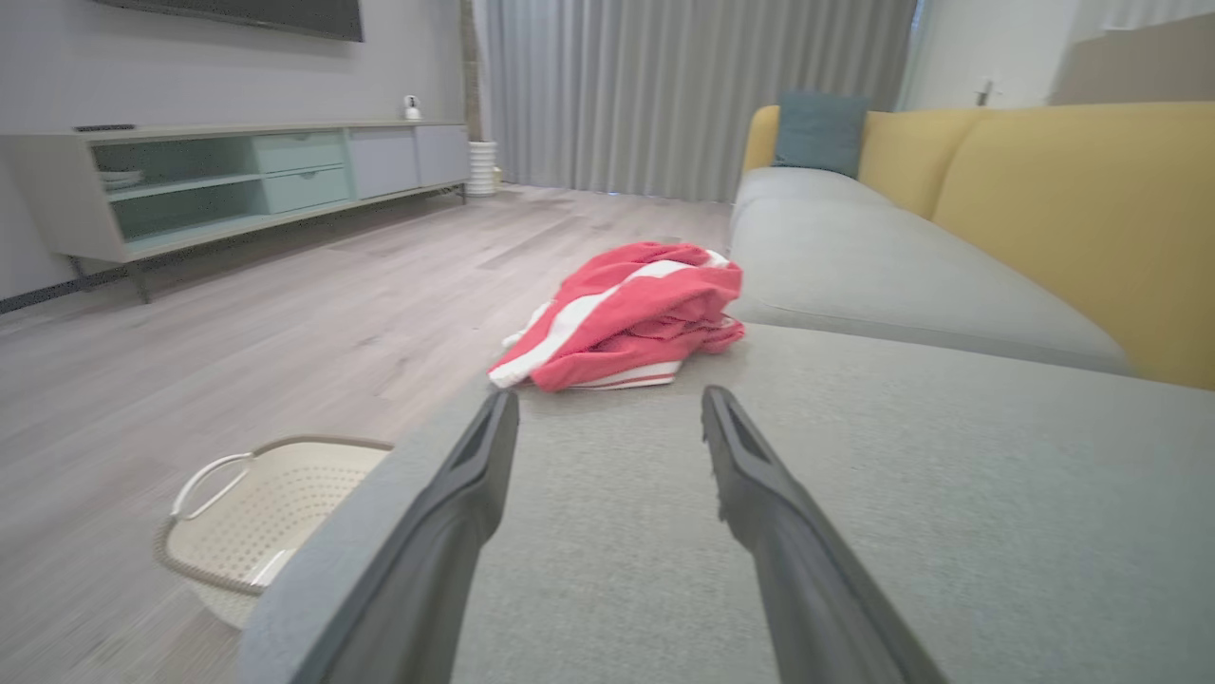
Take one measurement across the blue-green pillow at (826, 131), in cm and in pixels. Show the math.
Actual size: about 43.1 cm
Edges: (780, 125), (860, 137)
Apparent size = sqrt((860 - 780)^2 + (137 - 125)^2) = 81 px
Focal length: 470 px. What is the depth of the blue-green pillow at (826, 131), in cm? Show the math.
Distance from the camera = focal length * actual size / apparent size = 470 * 43.1 / 81 = 250.1 cm
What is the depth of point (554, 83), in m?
3.624
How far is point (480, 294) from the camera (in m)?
1.623
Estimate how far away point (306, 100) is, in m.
2.216
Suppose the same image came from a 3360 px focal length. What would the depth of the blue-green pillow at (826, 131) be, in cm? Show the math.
Distance from the camera = focal length * actual size / apparent size = 3360 * 43.1 / 81 = 1787.9 cm
